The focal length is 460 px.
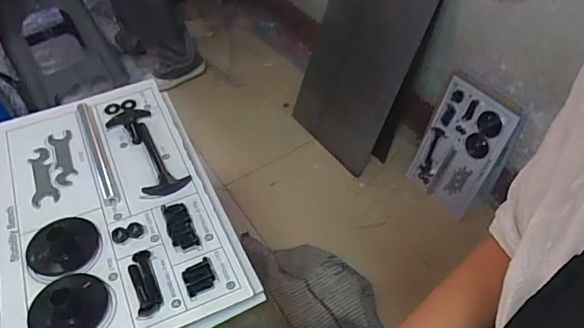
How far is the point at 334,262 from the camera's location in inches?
47.79

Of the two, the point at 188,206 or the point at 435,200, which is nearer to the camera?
the point at 188,206

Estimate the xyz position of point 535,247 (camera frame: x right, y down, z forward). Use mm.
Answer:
(153, 53, 290)

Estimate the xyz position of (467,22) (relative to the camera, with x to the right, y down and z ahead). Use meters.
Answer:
(0.494, -0.398, 1.293)

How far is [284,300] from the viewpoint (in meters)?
1.101

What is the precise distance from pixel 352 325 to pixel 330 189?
19.96 inches

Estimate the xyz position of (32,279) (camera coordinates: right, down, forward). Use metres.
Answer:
(-0.260, 0.116, 0.462)

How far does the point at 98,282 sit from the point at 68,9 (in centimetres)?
155.7

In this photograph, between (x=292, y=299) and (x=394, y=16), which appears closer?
(x=292, y=299)

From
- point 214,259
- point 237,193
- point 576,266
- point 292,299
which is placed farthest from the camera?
point 237,193

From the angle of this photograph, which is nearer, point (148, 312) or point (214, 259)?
point (148, 312)

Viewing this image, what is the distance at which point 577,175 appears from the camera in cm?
26.5

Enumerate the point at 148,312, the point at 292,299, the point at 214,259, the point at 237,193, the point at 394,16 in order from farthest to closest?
the point at 237,193 → the point at 394,16 → the point at 292,299 → the point at 214,259 → the point at 148,312

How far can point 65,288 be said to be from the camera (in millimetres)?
441

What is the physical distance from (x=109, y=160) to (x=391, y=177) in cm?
111.6

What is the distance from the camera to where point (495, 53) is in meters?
1.209

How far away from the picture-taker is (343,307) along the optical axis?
3.664 feet

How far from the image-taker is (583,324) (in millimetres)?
245

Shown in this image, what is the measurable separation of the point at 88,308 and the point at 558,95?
1103 millimetres

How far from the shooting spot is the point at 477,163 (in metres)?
1.314

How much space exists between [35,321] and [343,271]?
0.860 metres

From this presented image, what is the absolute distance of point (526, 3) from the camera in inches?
41.47

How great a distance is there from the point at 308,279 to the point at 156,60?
47.09 inches
